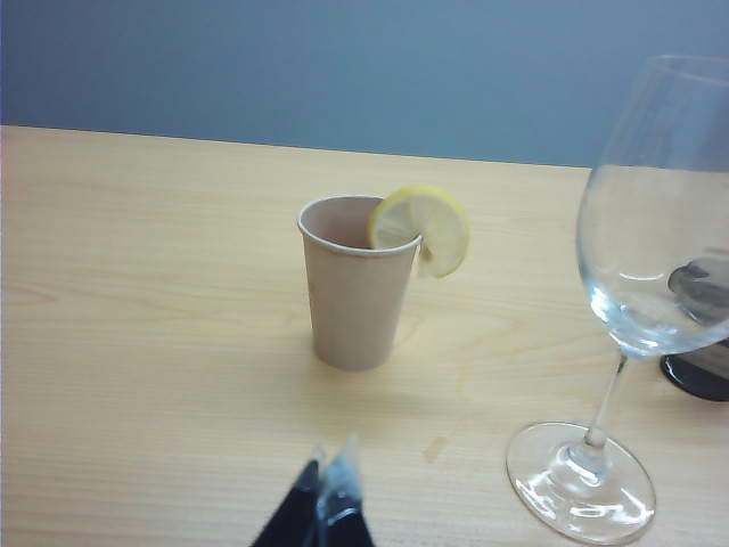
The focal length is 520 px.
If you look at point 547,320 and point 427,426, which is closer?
point 427,426

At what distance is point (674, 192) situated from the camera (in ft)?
0.557

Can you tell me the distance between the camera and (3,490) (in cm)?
24.1

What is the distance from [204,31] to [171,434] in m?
0.528

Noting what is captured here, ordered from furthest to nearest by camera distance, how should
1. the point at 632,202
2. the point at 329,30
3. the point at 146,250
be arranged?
the point at 329,30, the point at 146,250, the point at 632,202

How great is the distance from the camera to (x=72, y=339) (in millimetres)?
337

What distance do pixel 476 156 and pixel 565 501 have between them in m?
0.533

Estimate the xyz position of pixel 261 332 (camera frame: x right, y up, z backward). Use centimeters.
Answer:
(-7.8, -3.9, -35.5)

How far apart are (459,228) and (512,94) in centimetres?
44.0

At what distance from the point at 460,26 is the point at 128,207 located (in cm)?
42.9

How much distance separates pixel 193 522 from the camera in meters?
0.235

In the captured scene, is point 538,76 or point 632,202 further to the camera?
point 538,76

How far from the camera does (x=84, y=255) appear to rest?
42.6 cm

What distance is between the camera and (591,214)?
19.3 centimetres

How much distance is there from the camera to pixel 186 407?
0.293m

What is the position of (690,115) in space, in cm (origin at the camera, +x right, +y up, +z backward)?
(9.8, 4.9, -16.1)

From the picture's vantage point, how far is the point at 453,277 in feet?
1.439

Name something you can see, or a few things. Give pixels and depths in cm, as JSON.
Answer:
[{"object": "goblet", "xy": [649, 286], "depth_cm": 17.9}]
